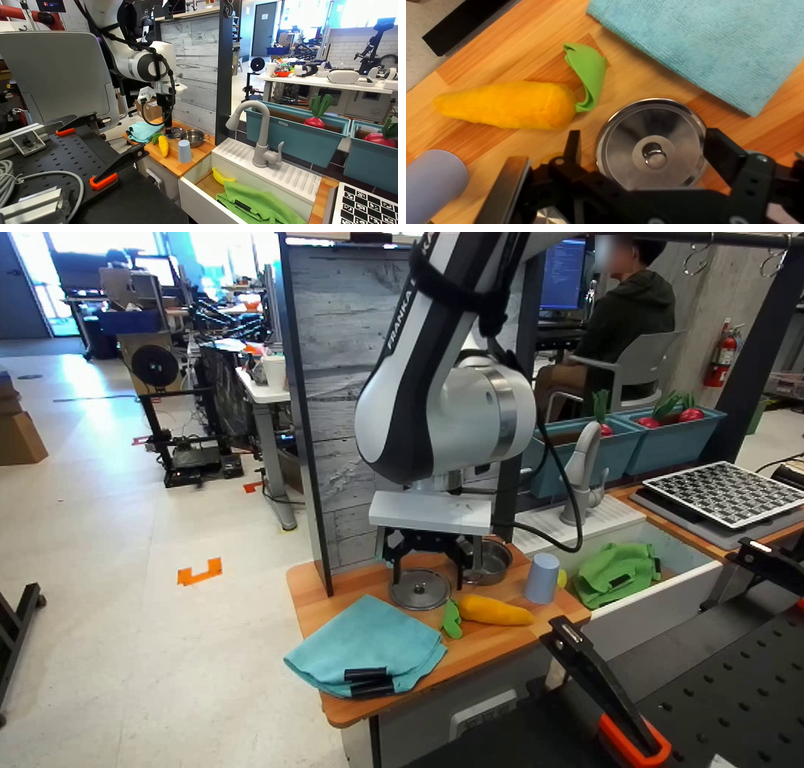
Prompt: Give me the depth of the folded light blue cloth at (x=710, y=41).
Response: Around 6.6 inches.

Prompt: I'd like the distance from the camera to the yellow carrot toy at (x=509, y=104).
Response: The yellow carrot toy at (x=509, y=104) sits about 6.1 inches away.

Prompt: Measure the straight-line distance from the yellow carrot toy at (x=509, y=104) to the blue-grey cup at (x=435, y=183).
Response: Estimated: 3.6 inches.

Prompt: Please report how much more distance separates the camera from pixel (x=417, y=45) than from the silver lid at (x=651, y=124).
Response: Pixel (x=417, y=45) is farther by 21.1 inches.

